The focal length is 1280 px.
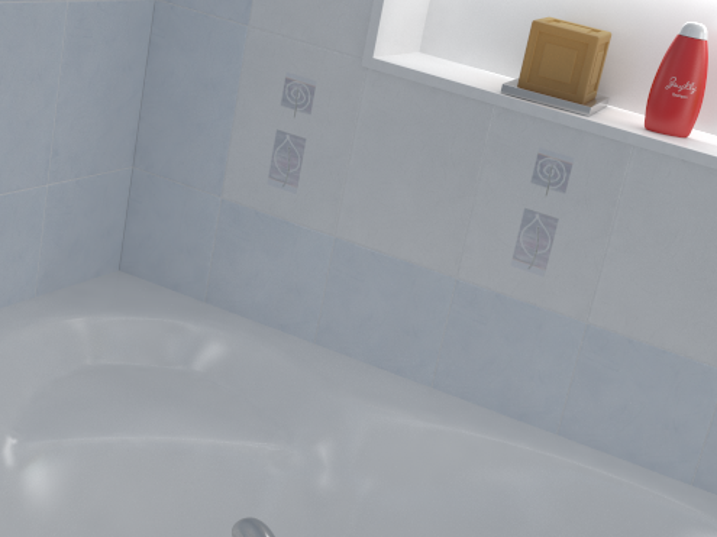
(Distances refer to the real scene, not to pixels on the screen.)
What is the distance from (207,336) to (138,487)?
0.39m

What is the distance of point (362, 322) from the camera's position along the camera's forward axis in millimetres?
2420

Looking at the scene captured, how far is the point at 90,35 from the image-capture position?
7.70ft

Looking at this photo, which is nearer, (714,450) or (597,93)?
(714,450)

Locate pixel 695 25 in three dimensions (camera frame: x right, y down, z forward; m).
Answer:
(0.55, -0.40, 2.10)

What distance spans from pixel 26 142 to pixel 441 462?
0.91m

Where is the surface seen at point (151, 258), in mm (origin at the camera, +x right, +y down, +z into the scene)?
(-415, -19, 2613)

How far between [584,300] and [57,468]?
3.04 ft

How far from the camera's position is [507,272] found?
226cm

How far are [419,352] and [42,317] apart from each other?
686 mm

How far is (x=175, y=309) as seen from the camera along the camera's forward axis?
8.25 ft

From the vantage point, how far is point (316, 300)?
246 cm

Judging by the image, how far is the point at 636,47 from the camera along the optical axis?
7.46 ft

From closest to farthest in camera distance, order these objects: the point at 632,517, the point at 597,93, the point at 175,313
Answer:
the point at 632,517
the point at 597,93
the point at 175,313

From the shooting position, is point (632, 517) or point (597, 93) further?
point (597, 93)

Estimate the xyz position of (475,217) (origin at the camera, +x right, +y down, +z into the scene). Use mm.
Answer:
(208, -90, 2272)

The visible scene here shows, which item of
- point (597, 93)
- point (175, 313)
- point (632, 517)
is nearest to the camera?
point (632, 517)

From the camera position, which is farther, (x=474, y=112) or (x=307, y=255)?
(x=307, y=255)

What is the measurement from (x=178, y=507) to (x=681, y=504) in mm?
853

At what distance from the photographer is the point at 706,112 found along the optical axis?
2.24m

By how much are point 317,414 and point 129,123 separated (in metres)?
0.70

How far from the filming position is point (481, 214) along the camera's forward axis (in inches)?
89.2

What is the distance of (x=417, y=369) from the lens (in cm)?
239
